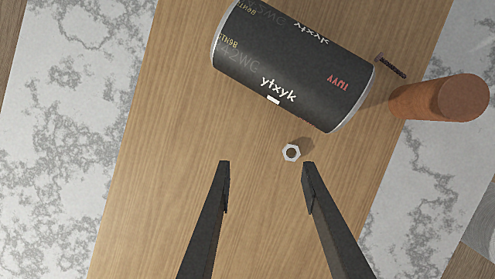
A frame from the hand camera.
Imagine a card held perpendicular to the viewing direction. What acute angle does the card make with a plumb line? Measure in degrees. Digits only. 82
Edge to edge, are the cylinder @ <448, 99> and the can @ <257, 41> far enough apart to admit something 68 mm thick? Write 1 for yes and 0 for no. 0
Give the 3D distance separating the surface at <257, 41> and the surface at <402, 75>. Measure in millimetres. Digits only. 145
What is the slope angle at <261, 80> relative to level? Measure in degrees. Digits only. 47
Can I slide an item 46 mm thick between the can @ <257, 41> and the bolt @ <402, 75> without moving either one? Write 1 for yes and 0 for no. 0
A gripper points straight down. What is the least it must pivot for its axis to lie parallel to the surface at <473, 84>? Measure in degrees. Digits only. 90
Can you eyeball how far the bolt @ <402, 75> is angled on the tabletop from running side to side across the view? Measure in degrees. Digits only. 37
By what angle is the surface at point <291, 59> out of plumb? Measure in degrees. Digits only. 88
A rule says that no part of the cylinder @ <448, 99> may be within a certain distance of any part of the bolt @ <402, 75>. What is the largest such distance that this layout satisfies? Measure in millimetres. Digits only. 5
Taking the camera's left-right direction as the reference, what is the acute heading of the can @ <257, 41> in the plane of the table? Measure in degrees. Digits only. 30
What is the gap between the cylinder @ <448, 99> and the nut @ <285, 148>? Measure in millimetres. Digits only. 93
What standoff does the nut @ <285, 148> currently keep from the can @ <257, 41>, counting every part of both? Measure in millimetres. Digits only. 28
